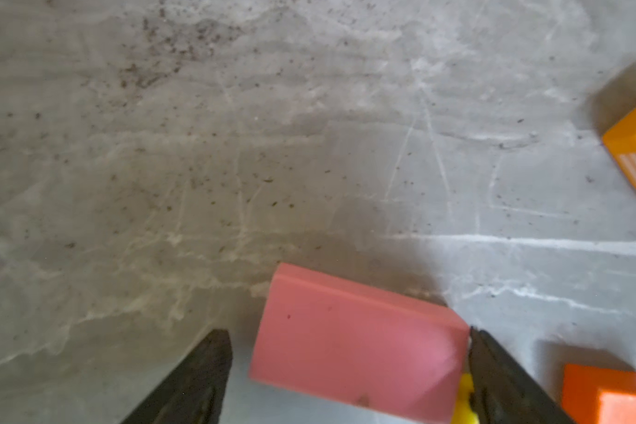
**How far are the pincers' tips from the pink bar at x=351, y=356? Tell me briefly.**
roughly 1.2 cm

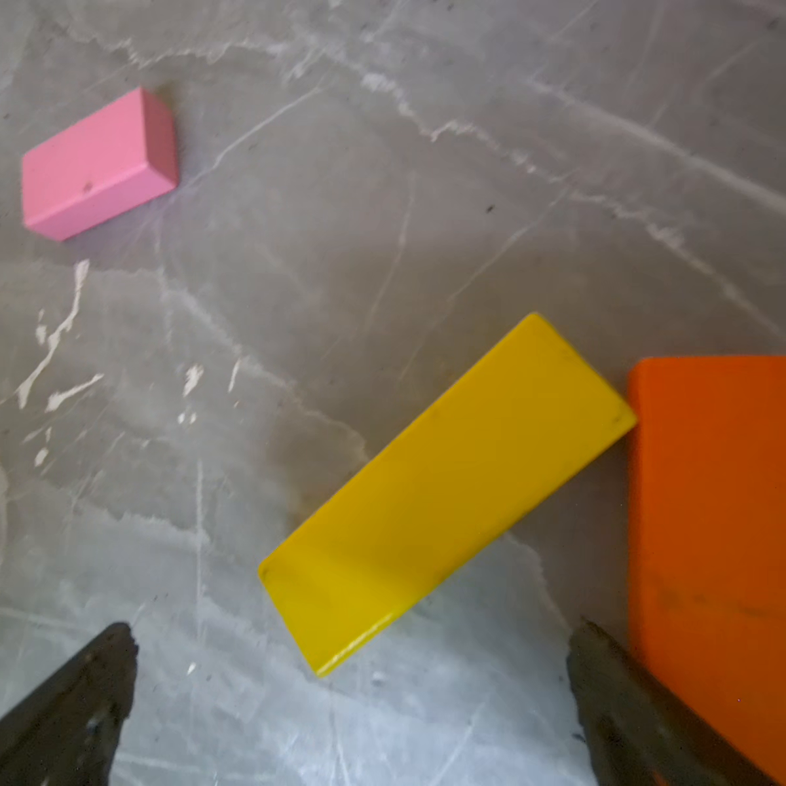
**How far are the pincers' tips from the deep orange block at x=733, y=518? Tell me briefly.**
roughly 7.8 cm

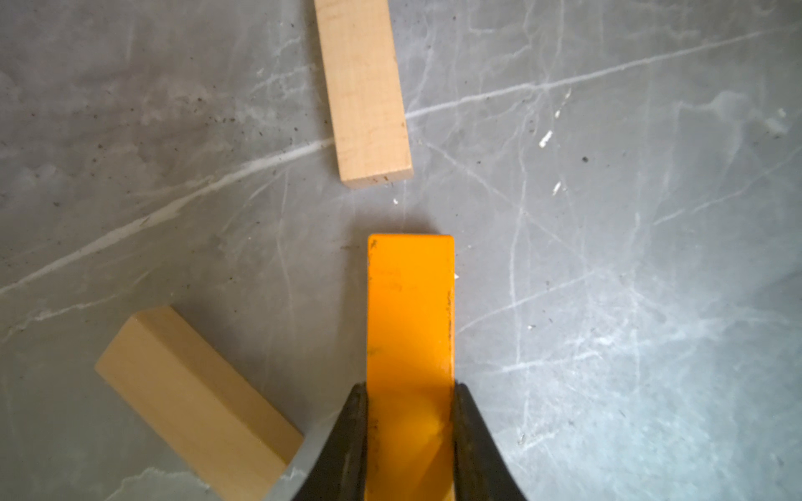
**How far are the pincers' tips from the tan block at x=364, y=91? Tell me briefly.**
roughly 9.8 cm

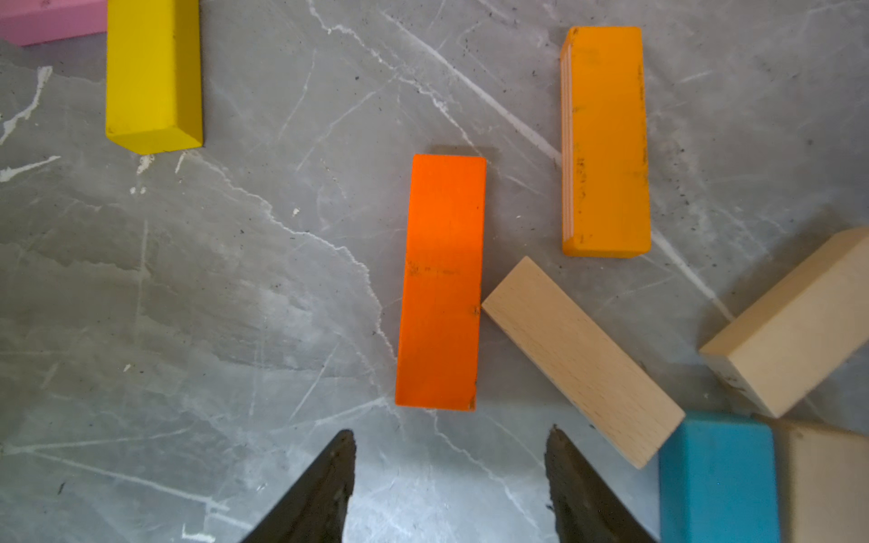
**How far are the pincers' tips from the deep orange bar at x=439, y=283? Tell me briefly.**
roughly 5.0 cm

